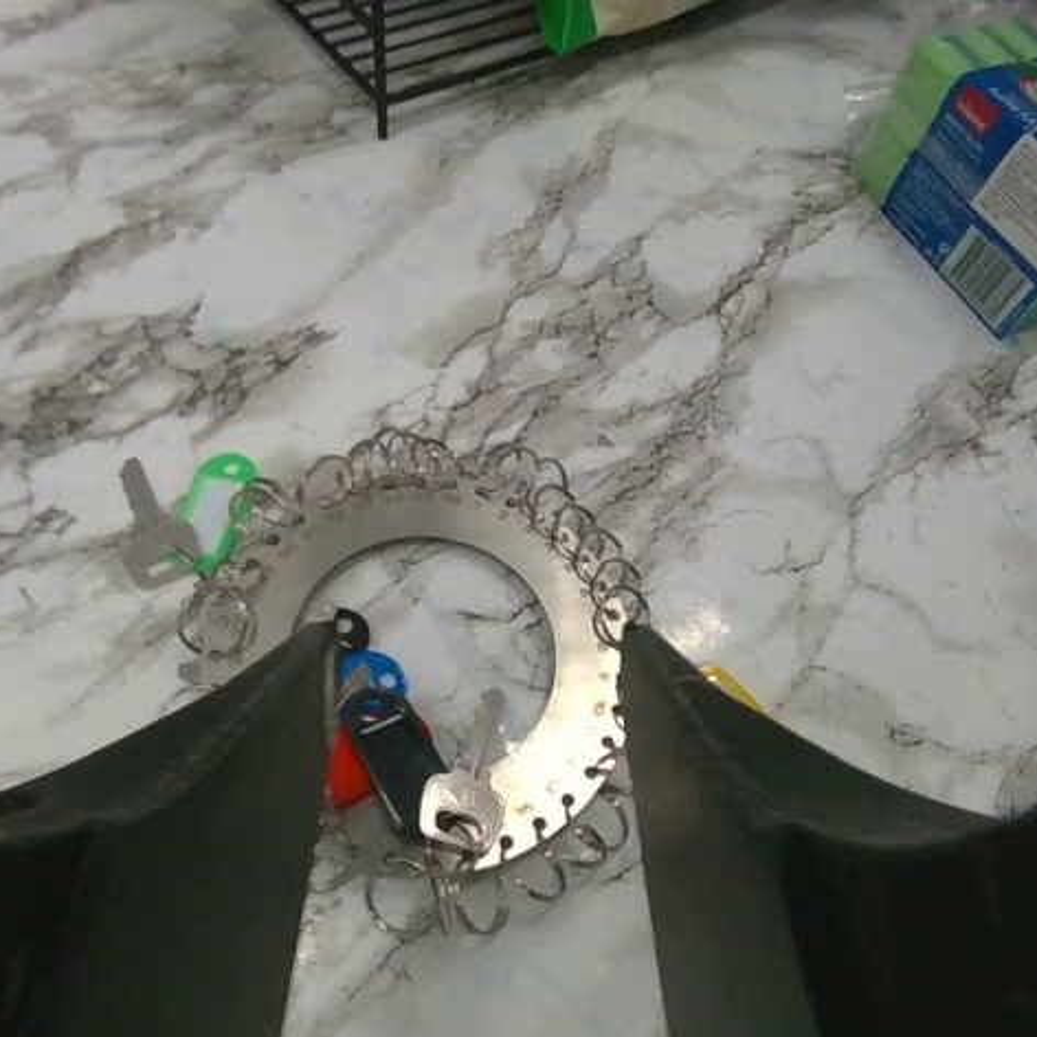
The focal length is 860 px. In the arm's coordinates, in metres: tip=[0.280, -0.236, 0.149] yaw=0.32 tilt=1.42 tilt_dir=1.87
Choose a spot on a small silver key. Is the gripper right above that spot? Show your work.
Small silver key: at (462, 811)
Going straight down, the gripper lands at: (451, 814)
Offset right in the image ≈ 0.003 m
Offset up in the image ≈ 0.001 m
Image right, in the arm's axes = (cos(yaw), sin(yaw)) = (cos(0.32), sin(0.32)) = (0.949, 0.315)
Image up, in the arm's axes = (-sin(yaw), cos(yaw)) = (-0.315, 0.949)
Move = offset right × image right + offset up × image up = 0.003 × (0.949, 0.315) + 0.001 × (-0.315, 0.949) = (0.003, 0.002) m
New position = tip + move = (0.280, -0.236) + (0.003, 0.002) = (0.283, -0.234) m
Length of the move = √(0.003² + 0.002²) = 0.004 m
Lined up (within 0.02 m)? 0.004 < 0.02, so yes
